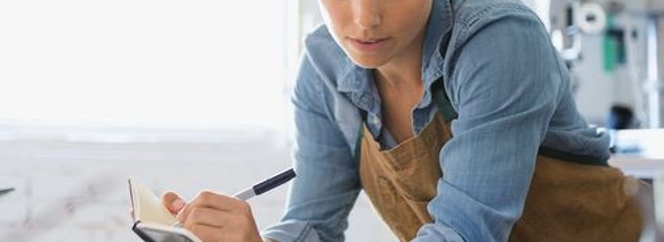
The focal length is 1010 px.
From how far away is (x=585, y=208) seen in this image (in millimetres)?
1151

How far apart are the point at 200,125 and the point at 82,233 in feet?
1.54

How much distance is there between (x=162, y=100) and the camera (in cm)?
294

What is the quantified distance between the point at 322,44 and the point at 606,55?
188 centimetres

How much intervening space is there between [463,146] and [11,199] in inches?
75.5

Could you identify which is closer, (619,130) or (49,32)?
(619,130)

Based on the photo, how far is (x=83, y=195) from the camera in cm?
270

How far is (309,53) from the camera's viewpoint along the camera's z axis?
1.30 m

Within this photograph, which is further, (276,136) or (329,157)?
(276,136)

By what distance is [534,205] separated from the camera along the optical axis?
1154mm

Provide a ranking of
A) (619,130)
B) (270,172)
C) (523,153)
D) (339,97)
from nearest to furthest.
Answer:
1. (523,153)
2. (339,97)
3. (619,130)
4. (270,172)

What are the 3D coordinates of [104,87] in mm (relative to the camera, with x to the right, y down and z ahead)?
(-652, -96, 2902)

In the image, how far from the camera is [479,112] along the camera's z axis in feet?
3.33

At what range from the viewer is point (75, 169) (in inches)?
106

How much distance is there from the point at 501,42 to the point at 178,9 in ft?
6.65

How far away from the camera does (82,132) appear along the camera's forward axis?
2816mm

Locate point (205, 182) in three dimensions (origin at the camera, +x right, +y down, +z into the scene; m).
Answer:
(-0.35, 0.17, 2.79)

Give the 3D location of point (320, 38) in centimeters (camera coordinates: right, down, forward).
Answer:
(-2, -11, 129)

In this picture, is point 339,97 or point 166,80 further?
point 166,80

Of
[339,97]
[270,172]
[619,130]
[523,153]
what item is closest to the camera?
[523,153]

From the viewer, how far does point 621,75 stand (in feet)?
9.98

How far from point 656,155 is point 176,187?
1.30m

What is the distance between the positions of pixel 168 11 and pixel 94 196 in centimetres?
60
